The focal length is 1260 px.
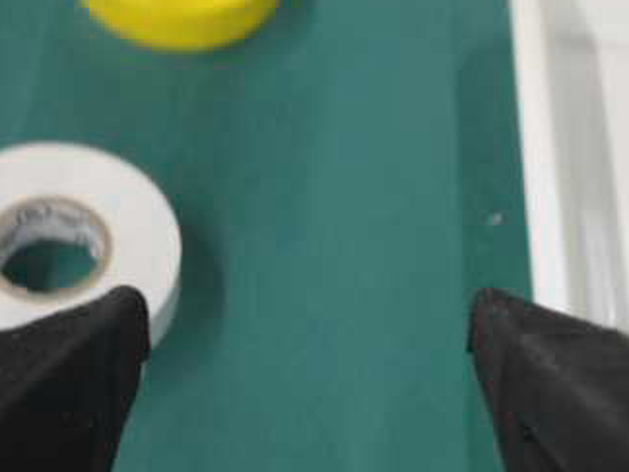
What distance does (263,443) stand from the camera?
0.352m

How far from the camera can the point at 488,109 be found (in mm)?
431

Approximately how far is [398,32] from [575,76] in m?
0.064

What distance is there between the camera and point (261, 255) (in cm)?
38.8

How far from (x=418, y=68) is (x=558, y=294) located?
131 mm

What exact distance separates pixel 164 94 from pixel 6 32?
0.193 feet

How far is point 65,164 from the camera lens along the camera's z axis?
0.378 meters

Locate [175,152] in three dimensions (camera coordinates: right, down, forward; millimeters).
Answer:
(-45, -27, 408)

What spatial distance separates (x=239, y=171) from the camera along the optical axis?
0.406 m

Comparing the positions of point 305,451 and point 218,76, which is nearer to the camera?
point 305,451

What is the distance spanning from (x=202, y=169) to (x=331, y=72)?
0.201ft

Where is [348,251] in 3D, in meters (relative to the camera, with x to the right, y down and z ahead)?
(0.011, 0.005, 0.392)

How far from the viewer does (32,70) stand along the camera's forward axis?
422mm

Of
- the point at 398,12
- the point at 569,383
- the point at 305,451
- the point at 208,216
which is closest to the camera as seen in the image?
the point at 569,383

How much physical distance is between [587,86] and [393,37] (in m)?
0.070

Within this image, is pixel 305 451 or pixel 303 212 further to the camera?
pixel 303 212

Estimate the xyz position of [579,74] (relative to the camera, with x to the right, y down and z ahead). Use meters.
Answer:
(0.093, -0.056, 0.442)

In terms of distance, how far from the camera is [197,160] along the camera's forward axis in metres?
0.407

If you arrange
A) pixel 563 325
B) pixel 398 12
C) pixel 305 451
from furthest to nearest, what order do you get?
pixel 398 12, pixel 305 451, pixel 563 325

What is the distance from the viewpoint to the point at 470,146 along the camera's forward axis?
42.0 cm

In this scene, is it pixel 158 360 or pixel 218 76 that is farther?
pixel 218 76

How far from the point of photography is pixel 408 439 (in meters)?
0.357

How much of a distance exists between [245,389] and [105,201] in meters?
0.069
